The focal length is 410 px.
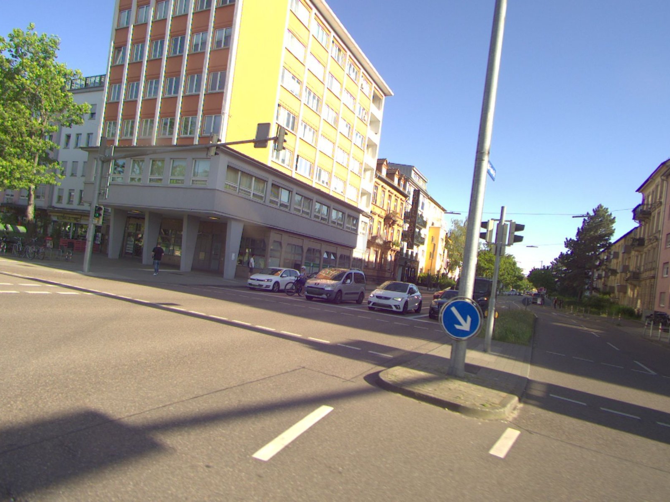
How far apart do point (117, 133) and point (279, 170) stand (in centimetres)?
1233

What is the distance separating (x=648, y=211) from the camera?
51.4m

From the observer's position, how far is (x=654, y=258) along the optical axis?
4580cm

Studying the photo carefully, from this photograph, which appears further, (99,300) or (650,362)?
(650,362)

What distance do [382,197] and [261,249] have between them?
2431cm

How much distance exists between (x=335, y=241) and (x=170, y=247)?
15.4 m

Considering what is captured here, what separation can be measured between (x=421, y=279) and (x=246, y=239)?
43.7 meters

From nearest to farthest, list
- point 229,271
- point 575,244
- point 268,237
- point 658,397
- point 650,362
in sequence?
1. point 658,397
2. point 650,362
3. point 229,271
4. point 268,237
5. point 575,244

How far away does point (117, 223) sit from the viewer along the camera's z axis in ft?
111

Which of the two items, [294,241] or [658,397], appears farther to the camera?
[294,241]

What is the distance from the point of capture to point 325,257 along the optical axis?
41875 mm

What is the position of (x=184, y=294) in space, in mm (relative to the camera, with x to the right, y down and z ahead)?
(-5560, 1538, 15184)

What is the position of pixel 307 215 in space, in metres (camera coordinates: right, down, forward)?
(-2.46, -3.02, 36.96)

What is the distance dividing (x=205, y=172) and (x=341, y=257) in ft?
68.0

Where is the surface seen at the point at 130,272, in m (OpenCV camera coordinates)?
(-11.77, 1.21, 23.61)

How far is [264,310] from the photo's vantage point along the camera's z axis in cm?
1303

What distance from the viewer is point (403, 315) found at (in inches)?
714

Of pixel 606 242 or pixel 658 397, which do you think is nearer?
pixel 658 397

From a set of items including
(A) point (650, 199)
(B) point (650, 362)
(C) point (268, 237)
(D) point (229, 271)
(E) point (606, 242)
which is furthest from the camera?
(E) point (606, 242)

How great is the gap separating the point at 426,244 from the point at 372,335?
214 ft

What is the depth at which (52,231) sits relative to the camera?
4590 cm

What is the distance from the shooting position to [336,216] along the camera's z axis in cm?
4194

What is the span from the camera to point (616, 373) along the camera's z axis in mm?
10075
